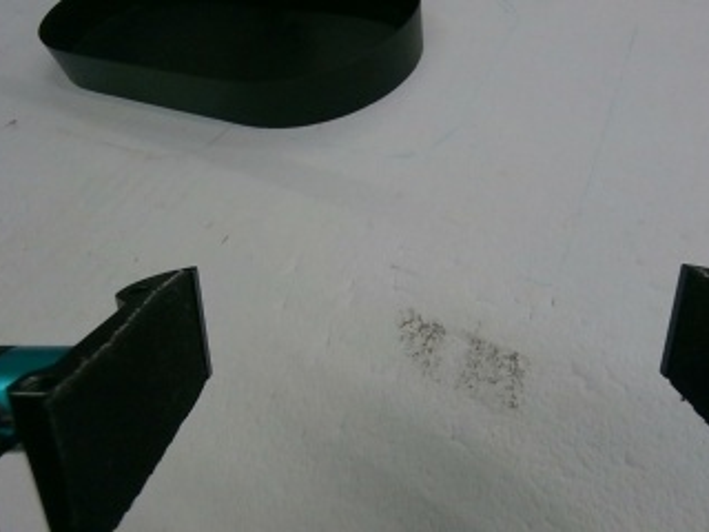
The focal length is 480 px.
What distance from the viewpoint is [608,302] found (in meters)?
0.174

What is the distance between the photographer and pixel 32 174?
0.984ft

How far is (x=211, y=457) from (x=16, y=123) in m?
0.302

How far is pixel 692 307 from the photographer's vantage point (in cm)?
8.2

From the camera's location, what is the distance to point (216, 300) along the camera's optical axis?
0.696 ft

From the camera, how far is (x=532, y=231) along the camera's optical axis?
20.1 cm

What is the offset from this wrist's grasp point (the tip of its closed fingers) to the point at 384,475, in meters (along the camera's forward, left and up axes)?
(0.042, 0.006, -0.061)

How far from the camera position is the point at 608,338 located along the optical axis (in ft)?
0.544

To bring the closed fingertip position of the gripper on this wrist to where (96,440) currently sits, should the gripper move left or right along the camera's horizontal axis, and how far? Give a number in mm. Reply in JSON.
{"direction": "left", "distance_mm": 48}

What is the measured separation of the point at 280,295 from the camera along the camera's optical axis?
20.6 centimetres

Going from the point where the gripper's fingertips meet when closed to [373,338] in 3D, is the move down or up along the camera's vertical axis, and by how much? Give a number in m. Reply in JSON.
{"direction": "down", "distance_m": 0.021}

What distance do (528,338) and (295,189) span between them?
0.444 feet

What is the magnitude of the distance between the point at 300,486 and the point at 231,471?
0.99 inches

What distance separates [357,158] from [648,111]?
0.149m

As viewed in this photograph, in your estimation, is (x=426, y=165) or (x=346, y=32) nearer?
(x=426, y=165)

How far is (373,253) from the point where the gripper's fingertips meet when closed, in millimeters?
100

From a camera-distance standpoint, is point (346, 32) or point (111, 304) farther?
point (346, 32)

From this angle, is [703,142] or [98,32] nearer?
[703,142]

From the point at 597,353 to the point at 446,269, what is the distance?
0.065 meters

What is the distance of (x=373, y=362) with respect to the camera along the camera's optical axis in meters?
0.179

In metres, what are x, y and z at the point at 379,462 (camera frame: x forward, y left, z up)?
(0.157, -0.009, -0.064)

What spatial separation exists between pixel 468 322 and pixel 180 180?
177 mm

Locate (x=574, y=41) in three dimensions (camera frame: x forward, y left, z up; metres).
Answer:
(0.282, -0.133, 0.136)

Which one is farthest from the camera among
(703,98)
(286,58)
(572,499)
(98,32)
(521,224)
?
(98,32)

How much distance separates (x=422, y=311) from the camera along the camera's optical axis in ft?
0.617

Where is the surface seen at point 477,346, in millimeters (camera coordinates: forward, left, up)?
(174, -45, -30)

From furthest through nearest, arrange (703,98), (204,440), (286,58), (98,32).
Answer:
(98,32) > (286,58) > (703,98) > (204,440)
